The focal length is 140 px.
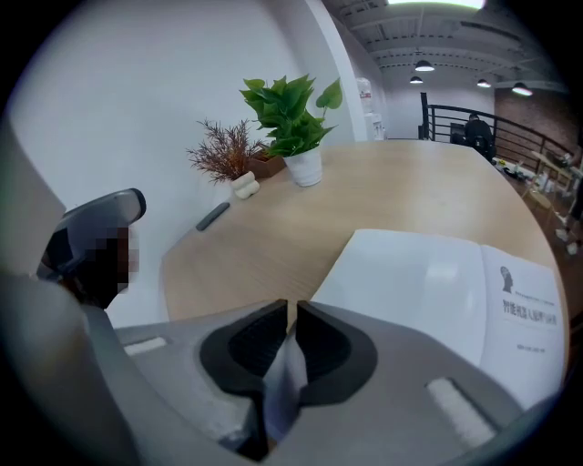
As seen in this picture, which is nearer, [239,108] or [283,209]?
[283,209]

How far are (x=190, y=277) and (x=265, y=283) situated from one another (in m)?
0.215

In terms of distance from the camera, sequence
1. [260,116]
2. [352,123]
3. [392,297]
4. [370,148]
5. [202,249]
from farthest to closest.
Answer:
[352,123]
[370,148]
[202,249]
[260,116]
[392,297]

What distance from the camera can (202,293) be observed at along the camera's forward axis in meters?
0.219

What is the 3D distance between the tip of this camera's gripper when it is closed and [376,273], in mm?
117

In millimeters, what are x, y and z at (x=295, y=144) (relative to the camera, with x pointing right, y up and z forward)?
(5, 209, 293)

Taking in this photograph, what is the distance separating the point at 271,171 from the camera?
0.586 metres

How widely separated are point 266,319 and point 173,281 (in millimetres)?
367

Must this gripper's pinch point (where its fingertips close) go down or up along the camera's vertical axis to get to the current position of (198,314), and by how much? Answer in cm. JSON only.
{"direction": "down", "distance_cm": 8.8}

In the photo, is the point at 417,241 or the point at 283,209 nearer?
the point at 417,241

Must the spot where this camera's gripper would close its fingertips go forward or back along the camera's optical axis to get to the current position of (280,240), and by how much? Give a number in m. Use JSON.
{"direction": "forward", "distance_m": 0.148}

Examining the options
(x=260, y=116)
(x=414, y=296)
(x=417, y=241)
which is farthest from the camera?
(x=260, y=116)

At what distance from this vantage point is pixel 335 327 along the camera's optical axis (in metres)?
0.064

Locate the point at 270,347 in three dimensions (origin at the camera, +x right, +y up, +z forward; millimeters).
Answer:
(-16, -79, 77)

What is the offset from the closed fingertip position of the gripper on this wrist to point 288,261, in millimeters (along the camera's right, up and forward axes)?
(-1, 7, 104)

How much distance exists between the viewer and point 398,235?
0.170m

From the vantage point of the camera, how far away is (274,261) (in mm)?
221

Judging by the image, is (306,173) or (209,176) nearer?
(306,173)

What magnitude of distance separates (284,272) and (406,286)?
0.158 metres

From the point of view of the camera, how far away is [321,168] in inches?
14.56

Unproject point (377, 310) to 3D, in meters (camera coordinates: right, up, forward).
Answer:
(0.091, -0.085, 0.123)

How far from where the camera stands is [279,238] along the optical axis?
0.262 metres

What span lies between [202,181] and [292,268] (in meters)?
0.568

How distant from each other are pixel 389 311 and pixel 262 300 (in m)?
0.157

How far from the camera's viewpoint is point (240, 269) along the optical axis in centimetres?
23.2

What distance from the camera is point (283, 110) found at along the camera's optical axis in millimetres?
243

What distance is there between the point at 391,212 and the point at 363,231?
0.226ft
